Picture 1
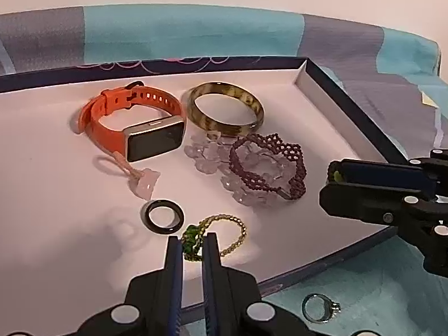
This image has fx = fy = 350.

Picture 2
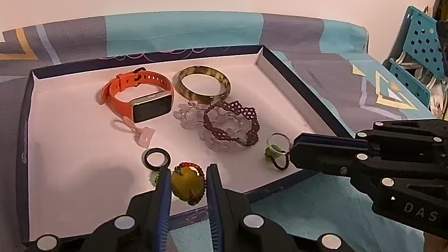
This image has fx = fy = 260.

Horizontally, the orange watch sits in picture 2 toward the left.
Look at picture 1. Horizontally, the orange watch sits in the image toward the left.
